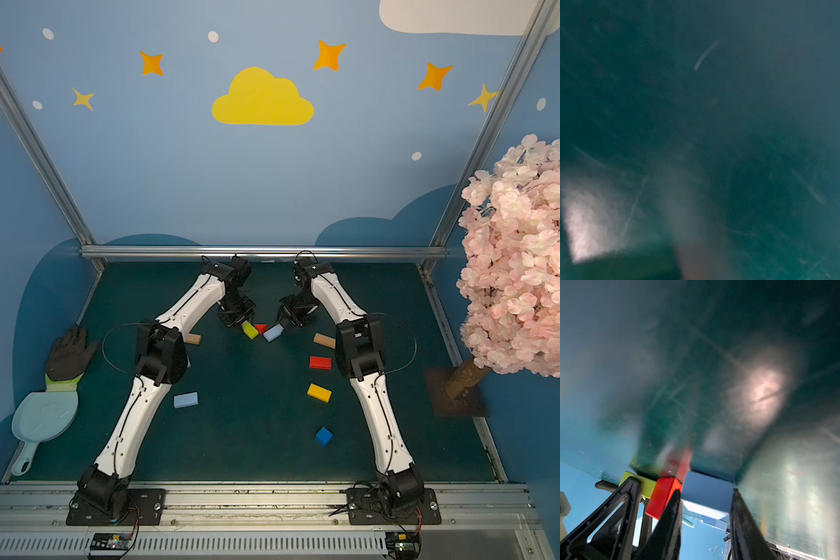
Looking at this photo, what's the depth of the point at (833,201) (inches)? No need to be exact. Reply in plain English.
It's about 4 in away.

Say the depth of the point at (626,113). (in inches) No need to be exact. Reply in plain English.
Its depth is about 2 in.

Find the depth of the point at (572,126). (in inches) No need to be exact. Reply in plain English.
Maybe 2 in.

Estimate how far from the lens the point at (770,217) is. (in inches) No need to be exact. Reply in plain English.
Maybe 4 in.

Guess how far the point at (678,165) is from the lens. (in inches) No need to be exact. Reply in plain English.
That's 3 in.

